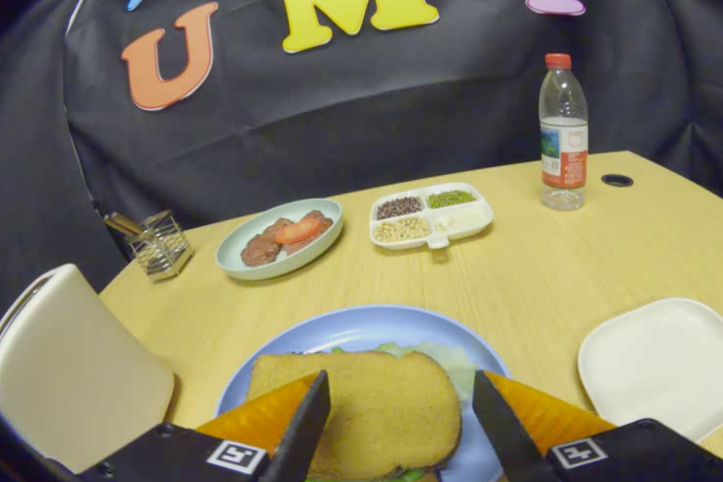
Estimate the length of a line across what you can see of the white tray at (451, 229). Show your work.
Actual span ≈ 16.6 cm
Edge pixels: (369, 228), (489, 207)
Apparent span = √((489 − 369)² + (228 − 207)²) = 122 px
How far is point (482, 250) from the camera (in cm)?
35.9
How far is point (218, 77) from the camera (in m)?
0.559
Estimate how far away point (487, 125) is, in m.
0.676
